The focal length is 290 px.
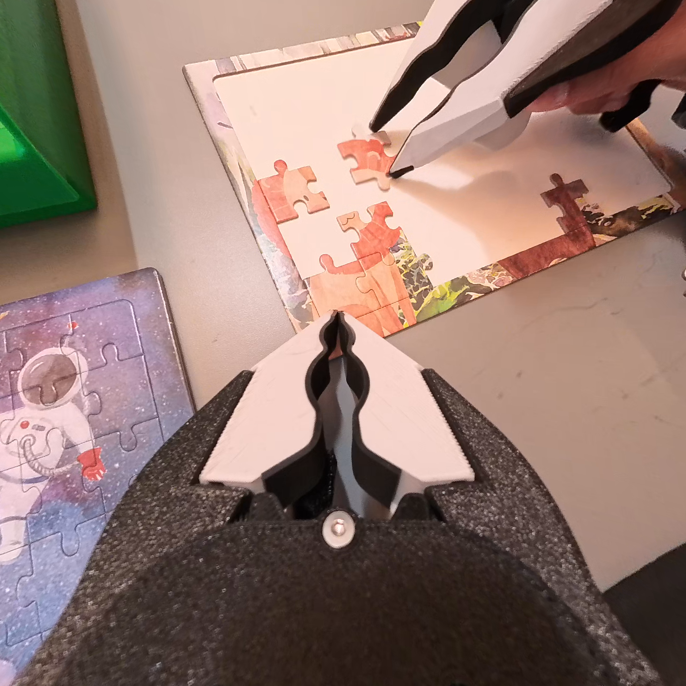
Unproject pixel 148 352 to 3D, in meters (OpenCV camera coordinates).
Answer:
(-0.094, 0.005, 0.139)

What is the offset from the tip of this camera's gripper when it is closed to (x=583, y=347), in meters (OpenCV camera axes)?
(0.140, 0.017, 0.015)

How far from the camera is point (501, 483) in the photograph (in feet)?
0.206

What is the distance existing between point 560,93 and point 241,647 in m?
0.220

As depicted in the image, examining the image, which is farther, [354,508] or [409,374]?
[354,508]

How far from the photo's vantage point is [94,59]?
183mm

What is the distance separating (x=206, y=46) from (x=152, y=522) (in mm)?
280

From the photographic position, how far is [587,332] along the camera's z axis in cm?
17.0

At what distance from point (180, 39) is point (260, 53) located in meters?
0.053

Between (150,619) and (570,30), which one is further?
(570,30)

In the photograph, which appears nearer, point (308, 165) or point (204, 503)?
point (204, 503)

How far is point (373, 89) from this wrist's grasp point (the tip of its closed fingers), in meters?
0.171

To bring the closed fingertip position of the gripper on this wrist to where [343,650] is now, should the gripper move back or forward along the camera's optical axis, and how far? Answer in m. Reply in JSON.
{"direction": "back", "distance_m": 0.114}

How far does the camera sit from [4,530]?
115 millimetres

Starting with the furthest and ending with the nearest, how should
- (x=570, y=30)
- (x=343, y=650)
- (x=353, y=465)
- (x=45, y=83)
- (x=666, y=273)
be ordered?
(x=666, y=273) > (x=45, y=83) > (x=570, y=30) > (x=353, y=465) > (x=343, y=650)

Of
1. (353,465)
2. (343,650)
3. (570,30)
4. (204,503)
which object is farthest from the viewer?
(570,30)

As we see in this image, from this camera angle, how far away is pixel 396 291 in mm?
164

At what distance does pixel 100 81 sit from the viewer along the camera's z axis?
180 mm

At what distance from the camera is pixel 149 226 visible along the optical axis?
0.159m

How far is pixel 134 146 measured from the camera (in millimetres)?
171

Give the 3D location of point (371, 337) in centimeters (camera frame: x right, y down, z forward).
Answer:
(1.1, -0.2, 11.3)

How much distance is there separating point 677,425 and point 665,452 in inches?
0.73

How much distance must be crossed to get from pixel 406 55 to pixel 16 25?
0.182 meters

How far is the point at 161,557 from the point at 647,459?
0.728ft

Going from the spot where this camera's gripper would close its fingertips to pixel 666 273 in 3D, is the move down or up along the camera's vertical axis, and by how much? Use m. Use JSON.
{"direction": "up", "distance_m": 0.031}

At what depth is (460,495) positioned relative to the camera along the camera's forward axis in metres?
0.061

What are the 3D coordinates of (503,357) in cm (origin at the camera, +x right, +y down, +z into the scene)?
(9.0, 0.8, 16.1)
